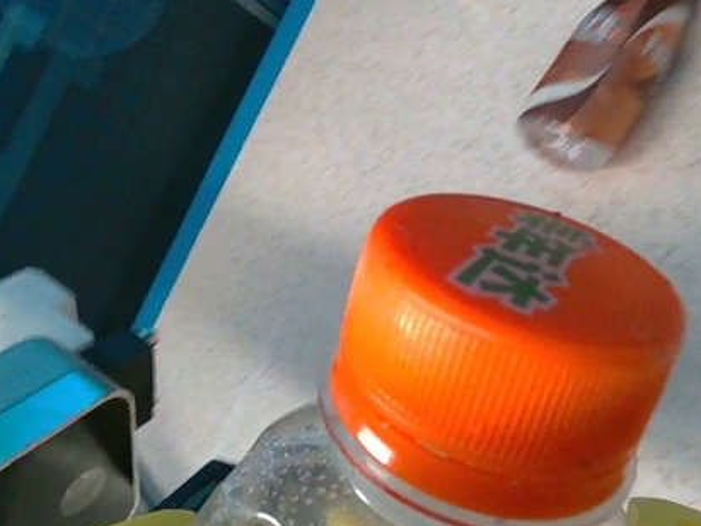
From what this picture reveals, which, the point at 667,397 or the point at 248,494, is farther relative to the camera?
the point at 667,397

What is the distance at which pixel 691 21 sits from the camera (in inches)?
15.45

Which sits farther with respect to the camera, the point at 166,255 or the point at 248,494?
the point at 166,255

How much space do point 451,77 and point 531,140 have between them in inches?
6.69

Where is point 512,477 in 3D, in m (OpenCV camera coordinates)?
(0.017, 0.022, 0.066)

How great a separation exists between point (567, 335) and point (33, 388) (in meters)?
0.10

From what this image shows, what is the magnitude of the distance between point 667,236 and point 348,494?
333mm

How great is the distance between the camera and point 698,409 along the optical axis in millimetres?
309

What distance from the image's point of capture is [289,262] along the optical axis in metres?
0.60

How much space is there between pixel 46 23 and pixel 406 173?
16.18 inches

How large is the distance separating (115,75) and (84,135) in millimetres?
71

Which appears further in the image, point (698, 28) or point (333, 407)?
point (698, 28)

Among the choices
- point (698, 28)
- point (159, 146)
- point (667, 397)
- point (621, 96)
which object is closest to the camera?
point (667, 397)

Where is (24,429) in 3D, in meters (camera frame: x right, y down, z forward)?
(-0.055, 0.028, 0.114)

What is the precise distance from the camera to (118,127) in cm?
74.7

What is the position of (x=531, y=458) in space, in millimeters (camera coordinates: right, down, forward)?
(18, 20, 66)

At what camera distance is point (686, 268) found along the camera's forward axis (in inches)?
13.34

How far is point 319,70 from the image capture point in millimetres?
689

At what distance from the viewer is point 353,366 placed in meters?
0.07

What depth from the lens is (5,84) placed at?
0.68 metres

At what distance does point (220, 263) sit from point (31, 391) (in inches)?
22.63

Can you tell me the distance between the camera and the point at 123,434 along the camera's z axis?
0.438 feet

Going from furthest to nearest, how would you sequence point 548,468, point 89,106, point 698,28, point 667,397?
point 89,106
point 698,28
point 667,397
point 548,468
